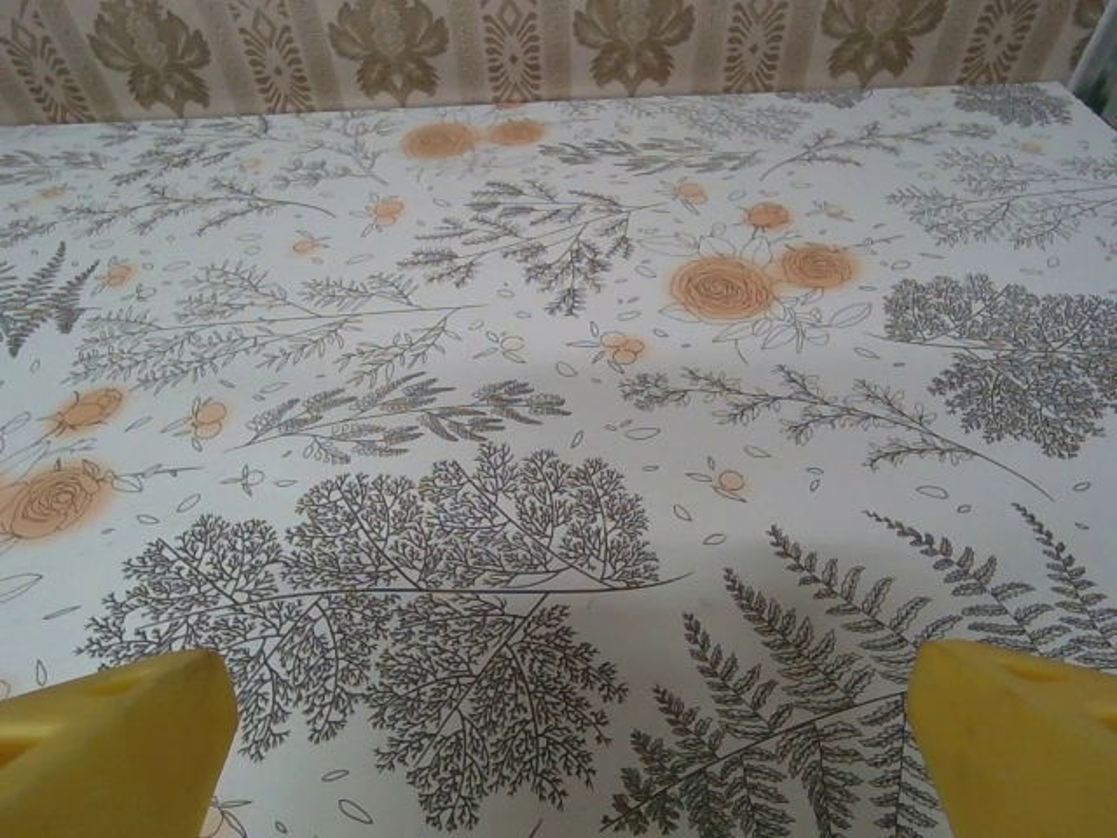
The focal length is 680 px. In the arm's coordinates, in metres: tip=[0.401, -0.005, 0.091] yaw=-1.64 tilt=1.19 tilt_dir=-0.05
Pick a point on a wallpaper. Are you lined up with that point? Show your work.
Wallpaper: at (524, 44)
Where the gripper would land if lowered straight down: (585, 817)
Offset right in the picture ≈ -0.022 m
Offset up in the picture ≈ 0.392 m
Picture right, in the arm's axes = (cos(yaw), sin(yaw)) = (cos(-1.64), sin(-1.64)) = (-0.069, -0.998)
Picture up, in the arm's axes = (-sin(yaw), cos(yaw)) = (0.998, -0.069)
Move = offset right * picture right + offset up * picture up = -0.022 * (-0.069, -0.998) + 0.392 * (0.998, -0.069) = (0.393, -0.005) m
Target = tip + move = (0.401, -0.005) + (0.393, -0.005) = (0.794, -0.010) m
Distance to move = sqrt(0.393^2 + (-0.005)^2) = 0.393 m
Lined up (within 0.02 m)? 0.393 >= 0.02, so no
